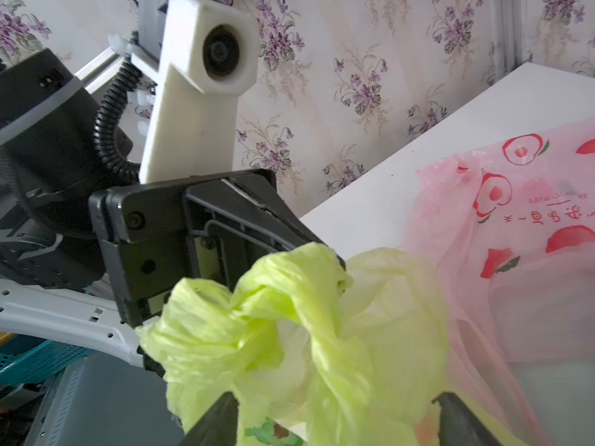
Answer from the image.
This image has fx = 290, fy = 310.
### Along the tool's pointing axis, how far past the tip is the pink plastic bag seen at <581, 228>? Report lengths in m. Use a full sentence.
In the pointing direction, the distance still to close between the jaws and the pink plastic bag seen at <581, 228> is 0.271 m.

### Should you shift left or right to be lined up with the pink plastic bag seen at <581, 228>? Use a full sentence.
The pink plastic bag seen at <581, 228> lies to the gripper's right.

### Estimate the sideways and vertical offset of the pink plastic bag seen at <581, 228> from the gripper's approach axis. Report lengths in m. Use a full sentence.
To line the gripper up with the pink plastic bag seen at <581, 228> in its own frame, it should move 0.303 m to the right and 0.059 m down.

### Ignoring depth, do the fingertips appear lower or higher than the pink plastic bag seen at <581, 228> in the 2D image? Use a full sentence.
The fingertips are lower in the 2D image.

